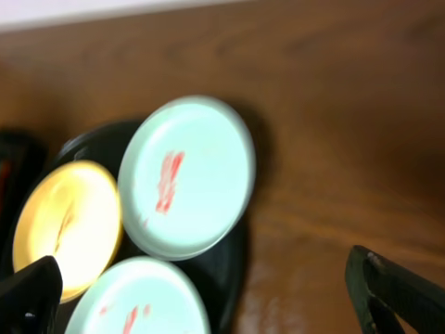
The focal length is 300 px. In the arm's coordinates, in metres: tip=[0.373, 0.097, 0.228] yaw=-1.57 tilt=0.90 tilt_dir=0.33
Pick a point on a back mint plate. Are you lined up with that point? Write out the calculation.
Back mint plate: pixel (188, 177)
Where the gripper would land if it went straight down: (287, 290)
Gap right in the image ~ -0.099 m
Gap up in the image ~ 0.125 m
Image right, in the arm's axes = (cos(yaw), sin(yaw)) = (cos(-1.57), sin(-1.57)) = (0.001, -1.000)
Image up, in the arm's axes = (-sin(yaw), cos(yaw)) = (1.000, 0.001)
Move = gap right * image right + gap up * image up = -0.099 * (0.001, -1.000) + 0.125 * (1.000, 0.001) = (0.125, 0.099) m
Goal = tip + move = (0.373, 0.097) + (0.125, 0.099) = (0.498, 0.196) m
Length of the move = sqrt(0.125**2 + 0.099**2) = 0.159 m
Lined up (within 0.02 m)? 0.159 >= 0.02, so no
